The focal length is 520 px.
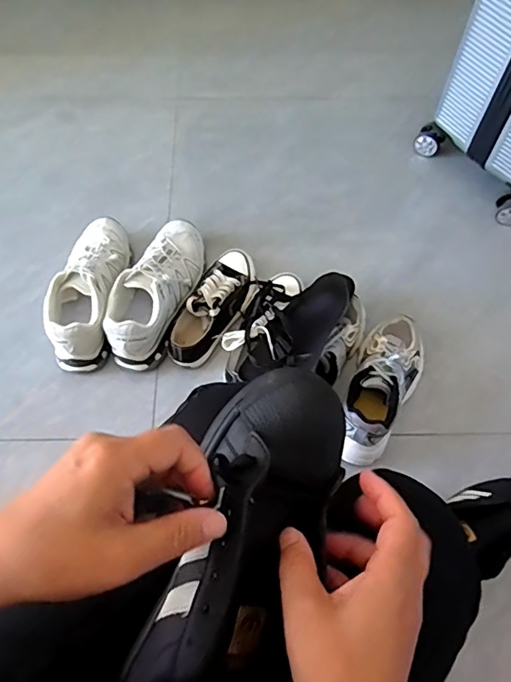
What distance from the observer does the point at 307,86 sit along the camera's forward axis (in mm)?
1275

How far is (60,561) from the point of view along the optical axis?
240 mm

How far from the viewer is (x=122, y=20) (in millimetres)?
1720

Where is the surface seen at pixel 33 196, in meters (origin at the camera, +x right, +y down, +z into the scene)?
(-0.495, -0.321, 1.156)

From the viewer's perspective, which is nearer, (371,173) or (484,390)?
(484,390)

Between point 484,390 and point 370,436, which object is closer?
point 370,436

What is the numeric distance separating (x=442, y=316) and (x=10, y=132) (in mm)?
1120

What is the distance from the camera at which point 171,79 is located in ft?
4.536

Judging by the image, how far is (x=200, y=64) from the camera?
1550 millimetres

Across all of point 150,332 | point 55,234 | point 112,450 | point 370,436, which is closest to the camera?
point 112,450

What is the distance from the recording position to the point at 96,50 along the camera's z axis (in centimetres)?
162.9

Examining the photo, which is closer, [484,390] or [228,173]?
[484,390]

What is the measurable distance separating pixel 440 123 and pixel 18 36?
144.5 cm

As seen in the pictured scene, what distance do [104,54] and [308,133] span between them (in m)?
0.827

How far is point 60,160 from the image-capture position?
1.201 meters

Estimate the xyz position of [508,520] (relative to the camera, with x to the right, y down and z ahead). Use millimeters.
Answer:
(365, 258, 748)

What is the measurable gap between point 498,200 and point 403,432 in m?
0.571

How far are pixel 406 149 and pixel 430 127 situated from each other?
0.067m

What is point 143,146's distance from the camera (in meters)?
1.195

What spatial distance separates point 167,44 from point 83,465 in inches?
66.06

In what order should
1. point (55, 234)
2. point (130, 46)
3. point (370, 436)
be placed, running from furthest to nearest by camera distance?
1. point (130, 46)
2. point (55, 234)
3. point (370, 436)

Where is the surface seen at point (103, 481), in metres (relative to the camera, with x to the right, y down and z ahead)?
(-0.074, 0.068, 0.252)

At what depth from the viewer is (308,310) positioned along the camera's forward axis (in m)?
0.880
